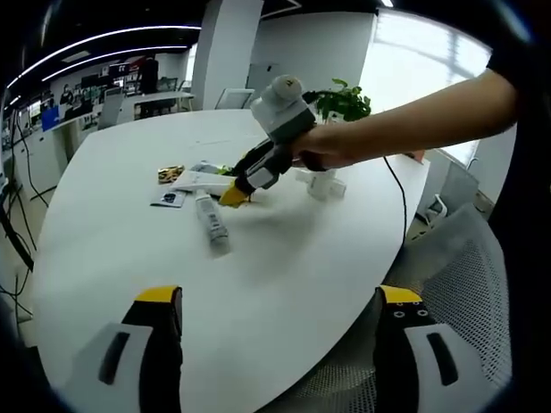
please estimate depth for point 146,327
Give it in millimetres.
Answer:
Approx. 57 mm
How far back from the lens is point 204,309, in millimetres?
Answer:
Approx. 174 mm
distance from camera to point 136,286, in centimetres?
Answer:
Approx. 16.7 cm
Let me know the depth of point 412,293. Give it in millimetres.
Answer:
Approx. 83 mm
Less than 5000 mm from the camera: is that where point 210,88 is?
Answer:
Yes
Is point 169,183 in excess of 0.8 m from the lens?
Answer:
No
